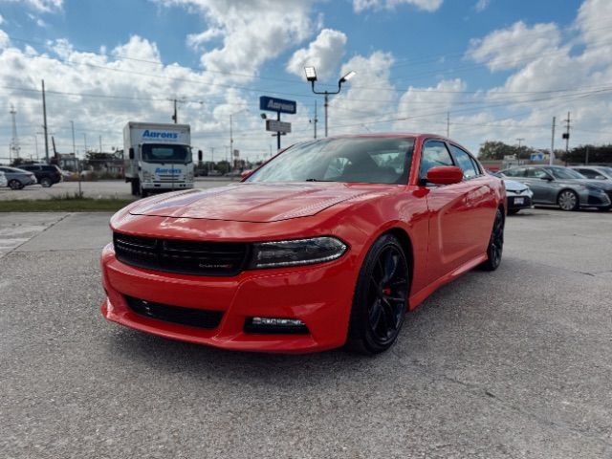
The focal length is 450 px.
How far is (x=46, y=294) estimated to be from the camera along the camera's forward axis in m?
3.94

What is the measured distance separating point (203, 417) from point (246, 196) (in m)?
1.36

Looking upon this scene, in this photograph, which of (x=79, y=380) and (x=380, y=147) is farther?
(x=380, y=147)

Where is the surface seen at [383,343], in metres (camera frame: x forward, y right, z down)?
(2.66, 0.46, 0.67)

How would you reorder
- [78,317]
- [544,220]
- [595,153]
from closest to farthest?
[78,317] < [544,220] < [595,153]

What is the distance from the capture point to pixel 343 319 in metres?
2.35

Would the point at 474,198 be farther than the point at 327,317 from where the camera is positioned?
Yes

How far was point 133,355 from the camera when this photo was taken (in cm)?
264

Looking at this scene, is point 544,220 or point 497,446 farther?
point 544,220

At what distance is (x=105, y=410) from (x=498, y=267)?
14.7 feet

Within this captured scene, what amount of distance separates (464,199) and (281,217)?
2130 millimetres

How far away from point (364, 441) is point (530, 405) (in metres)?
0.86

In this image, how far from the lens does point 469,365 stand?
8.41 feet

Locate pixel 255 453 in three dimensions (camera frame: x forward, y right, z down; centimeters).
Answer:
(176, -19, 87)

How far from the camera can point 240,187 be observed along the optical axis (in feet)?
10.9

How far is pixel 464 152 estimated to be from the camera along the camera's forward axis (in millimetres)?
4723

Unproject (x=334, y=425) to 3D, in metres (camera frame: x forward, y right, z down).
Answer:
(1.96, 0.12, 0.84)

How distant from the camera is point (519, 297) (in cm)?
395

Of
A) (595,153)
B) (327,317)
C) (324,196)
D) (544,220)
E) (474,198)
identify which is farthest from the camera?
(595,153)

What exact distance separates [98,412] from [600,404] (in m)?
2.31

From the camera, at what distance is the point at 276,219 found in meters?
2.33

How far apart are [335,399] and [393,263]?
95 cm

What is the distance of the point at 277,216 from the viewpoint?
237 cm
